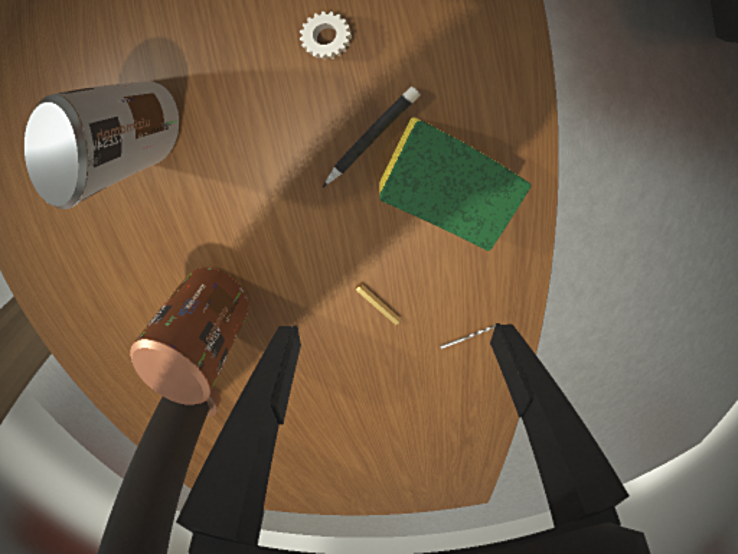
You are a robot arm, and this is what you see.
Am I right that the point at (588,413) is closer to the camera than the pen @ (374,133), or not? Write 1 for yes and 0 for no. Answer: 0
Am I right that the gear @ (317,28) is closer to the camera than the can @ (190,336), or not? Write 1 for yes and 0 for no. Answer: 1
Am I right that the sponge @ (451,185) is closer to the camera than the point at (604,312), or not? Write 1 for yes and 0 for no. Answer: 1
